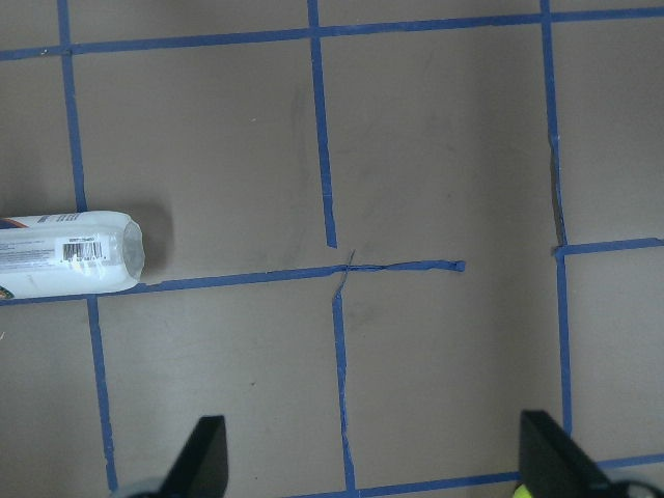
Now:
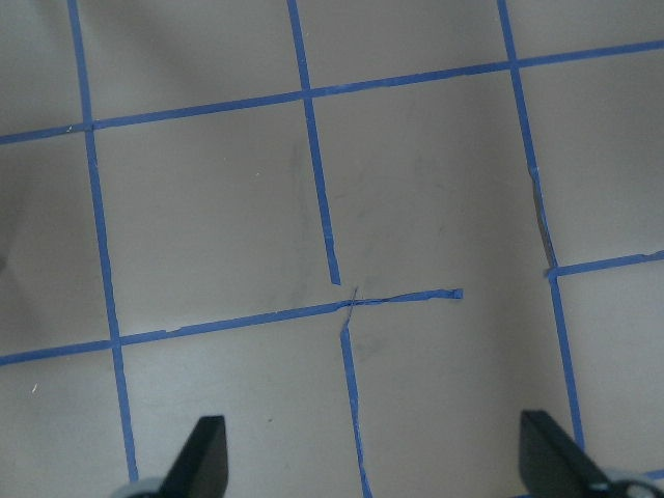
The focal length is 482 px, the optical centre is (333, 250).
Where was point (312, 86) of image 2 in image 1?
[321, 24]
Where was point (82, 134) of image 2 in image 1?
[58, 58]
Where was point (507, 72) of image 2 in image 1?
[538, 25]
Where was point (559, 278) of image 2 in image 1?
[567, 257]
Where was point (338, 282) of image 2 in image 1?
[335, 245]
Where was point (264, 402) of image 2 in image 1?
[247, 364]
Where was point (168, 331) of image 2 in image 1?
[148, 284]
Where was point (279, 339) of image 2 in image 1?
[267, 301]
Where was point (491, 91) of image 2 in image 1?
[517, 47]
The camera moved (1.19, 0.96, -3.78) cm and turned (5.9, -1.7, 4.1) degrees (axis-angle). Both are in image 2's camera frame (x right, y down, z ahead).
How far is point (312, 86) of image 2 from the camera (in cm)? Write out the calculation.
Match in image 1: (321, 24)
Lens distortion: small
With the camera's turn undone = (321, 24) rotated by (-5.9, 1.7, -4.1) degrees = (322, 83)
Shift in x = 322 − 312 = 10 px
Pixels from centre = 322 − 333 = -11 px
Depth = (focal length × move right − pixels from centre × move ahead) ÷ shift = (482 × 1.19 − (-11) × (-3.78)) ÷ 10 = (573.58 − 41.58) ÷ 10 = 532 ÷ 10 = 53.2 cm
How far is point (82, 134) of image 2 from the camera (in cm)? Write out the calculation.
Match in image 1: (58, 58)
Lens distortion: small
With the camera's turn undone = (58, 58) rotated by (-5.9, 1.7, -4.1) degrees = (74, 134)
Shift in x = 74 − 82 = -8 px, too small to triangulate
Estimated depth ≈ 52.3 cm
